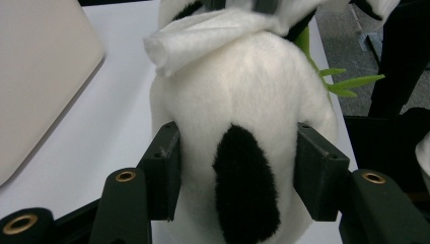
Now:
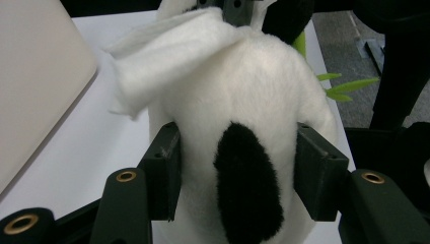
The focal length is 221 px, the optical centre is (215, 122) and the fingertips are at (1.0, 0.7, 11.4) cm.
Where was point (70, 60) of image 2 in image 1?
[79, 46]
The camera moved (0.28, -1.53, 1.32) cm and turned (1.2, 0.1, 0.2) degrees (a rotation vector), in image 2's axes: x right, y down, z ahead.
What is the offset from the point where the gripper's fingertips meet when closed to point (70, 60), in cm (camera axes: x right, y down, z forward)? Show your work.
In image 1: (79, 46)
Lens distortion: small
With the camera's turn undone = (79, 46) rotated by (-1.2, -0.1, -0.2) degrees = (79, 52)
Shift in x = 79 - 70 = 9 px, too small to triangulate
Estimated depth ≈ 27.2 cm
Right of the camera ≈ -18.0 cm
Down from the camera ≈ -7.6 cm
Offset = (right, down, depth) - fingertips = (-18.0, -7.6, 27.2) - (1.0, 0.7, 11.4) = (-19.0, -8.3, 15.8) cm
Is that point where the fingertips would close? no
